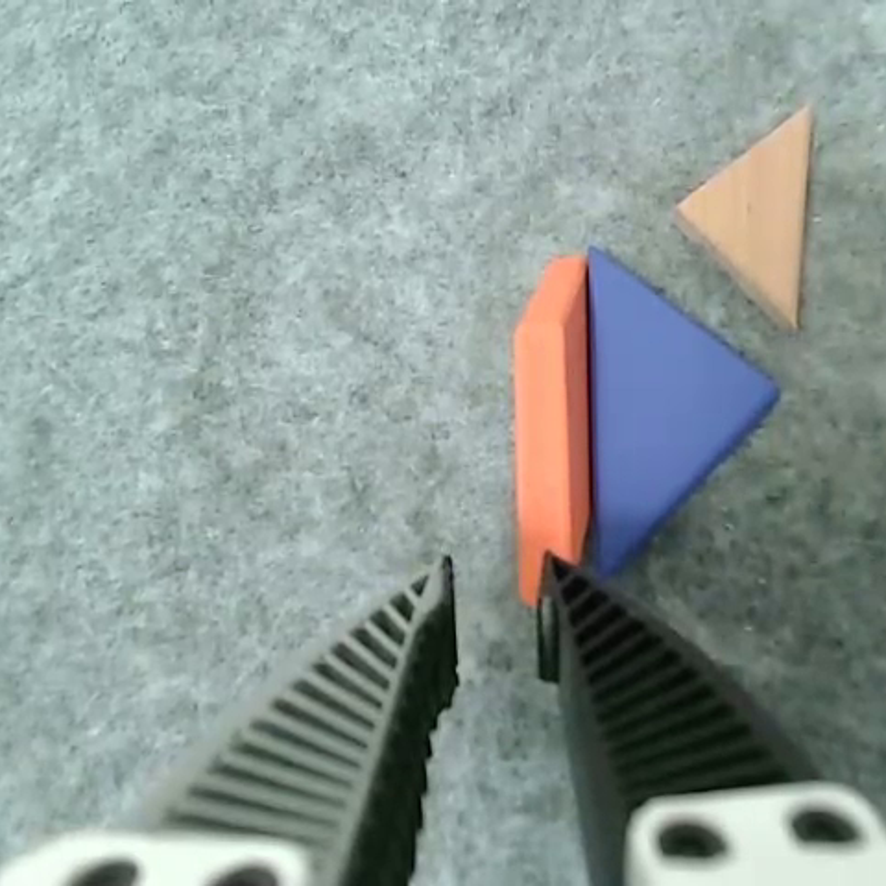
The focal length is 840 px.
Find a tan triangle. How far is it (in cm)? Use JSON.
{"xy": [761, 211], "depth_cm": 15.1}
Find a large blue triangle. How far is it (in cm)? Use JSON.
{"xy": [665, 395], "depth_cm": 14.4}
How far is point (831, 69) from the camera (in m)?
0.160
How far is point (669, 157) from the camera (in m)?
0.166
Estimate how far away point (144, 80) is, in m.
0.207
